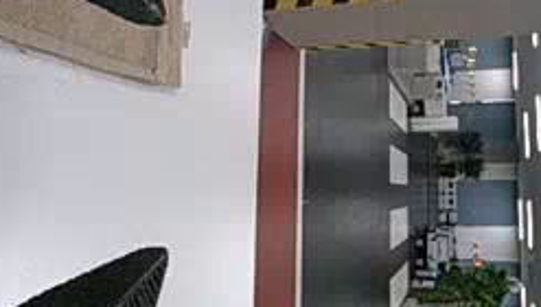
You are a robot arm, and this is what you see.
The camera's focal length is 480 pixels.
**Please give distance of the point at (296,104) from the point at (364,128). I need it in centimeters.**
That's roughly 213.9 centimeters.

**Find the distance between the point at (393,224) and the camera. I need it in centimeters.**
It's 666.8 centimeters away.

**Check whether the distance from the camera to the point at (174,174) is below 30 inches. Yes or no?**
yes

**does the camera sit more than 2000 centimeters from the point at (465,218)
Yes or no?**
no

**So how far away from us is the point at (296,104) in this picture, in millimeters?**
It's 3176 millimeters away.

